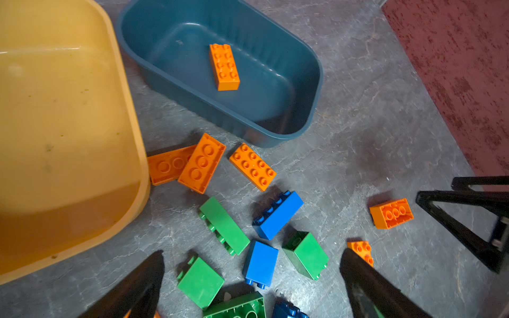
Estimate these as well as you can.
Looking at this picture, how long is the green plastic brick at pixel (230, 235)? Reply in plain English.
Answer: 6.3 centimetres.
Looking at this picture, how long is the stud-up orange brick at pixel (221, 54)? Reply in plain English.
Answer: 6.9 centimetres.
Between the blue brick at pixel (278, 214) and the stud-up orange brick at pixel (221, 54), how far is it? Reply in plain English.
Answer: Just about 23.0 centimetres.
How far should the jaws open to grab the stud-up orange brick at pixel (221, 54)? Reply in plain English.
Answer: roughly 3.5 centimetres
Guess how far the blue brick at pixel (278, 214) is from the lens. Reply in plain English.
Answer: That's 21.7 centimetres.
